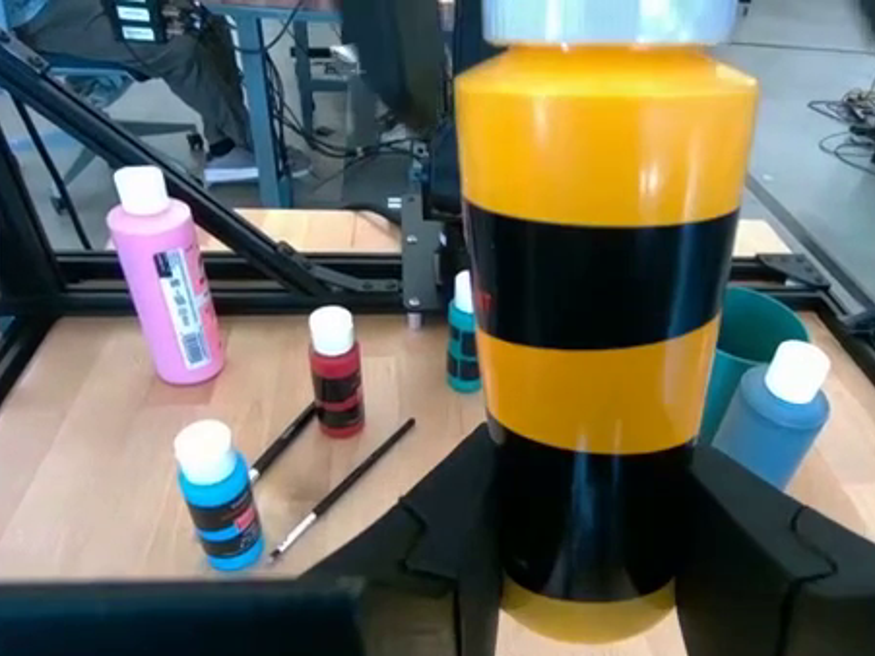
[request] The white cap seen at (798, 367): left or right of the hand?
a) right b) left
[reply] a
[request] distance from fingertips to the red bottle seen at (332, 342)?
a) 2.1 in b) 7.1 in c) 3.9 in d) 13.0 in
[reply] d
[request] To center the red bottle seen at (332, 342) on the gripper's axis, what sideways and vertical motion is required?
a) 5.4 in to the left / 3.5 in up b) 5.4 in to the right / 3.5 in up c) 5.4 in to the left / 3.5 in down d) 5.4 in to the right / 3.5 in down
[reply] c
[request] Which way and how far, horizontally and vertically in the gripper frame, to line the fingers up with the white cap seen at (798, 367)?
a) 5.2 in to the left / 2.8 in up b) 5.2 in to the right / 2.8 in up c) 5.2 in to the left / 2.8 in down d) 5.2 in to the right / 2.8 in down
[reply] d
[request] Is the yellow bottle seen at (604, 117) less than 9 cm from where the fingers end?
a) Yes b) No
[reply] a
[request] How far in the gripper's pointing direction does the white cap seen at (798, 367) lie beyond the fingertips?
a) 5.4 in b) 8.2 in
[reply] b
